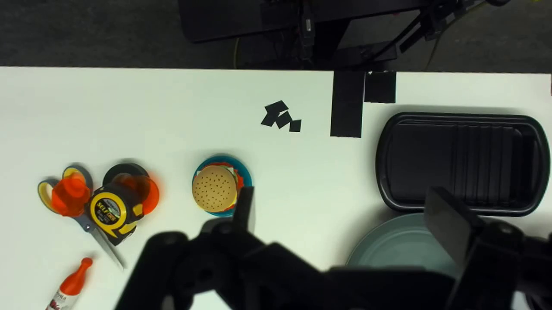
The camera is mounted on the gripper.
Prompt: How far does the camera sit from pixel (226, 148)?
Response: roughly 538 mm

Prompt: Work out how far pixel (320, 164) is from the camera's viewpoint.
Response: roughly 528 mm

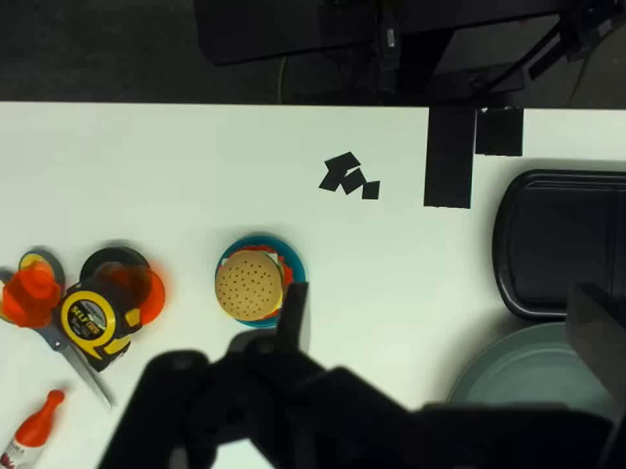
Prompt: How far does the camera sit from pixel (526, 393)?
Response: roughly 499 mm

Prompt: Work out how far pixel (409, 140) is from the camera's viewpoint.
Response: roughly 521 mm

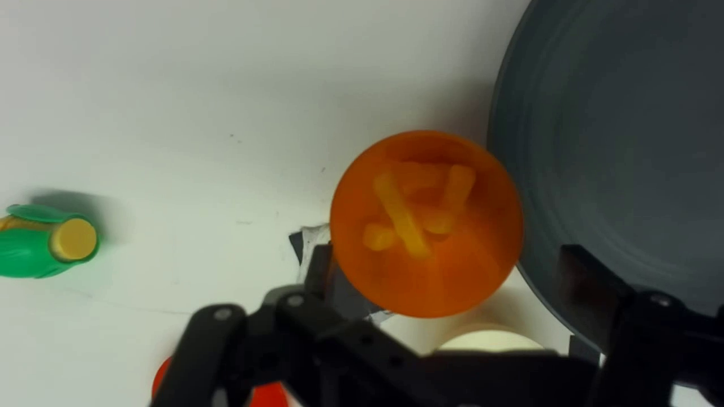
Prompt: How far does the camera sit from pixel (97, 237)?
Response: roughly 265 mm

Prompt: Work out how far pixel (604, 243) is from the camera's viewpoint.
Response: roughly 232 mm

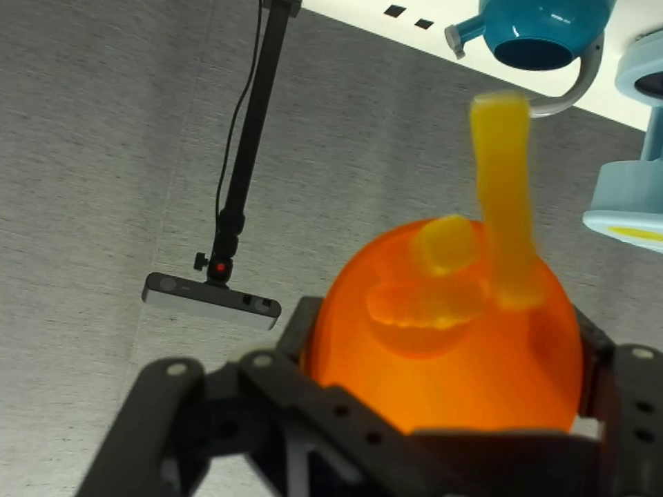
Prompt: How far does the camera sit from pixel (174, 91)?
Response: roughly 960 mm

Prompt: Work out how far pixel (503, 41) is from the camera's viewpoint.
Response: roughly 454 mm

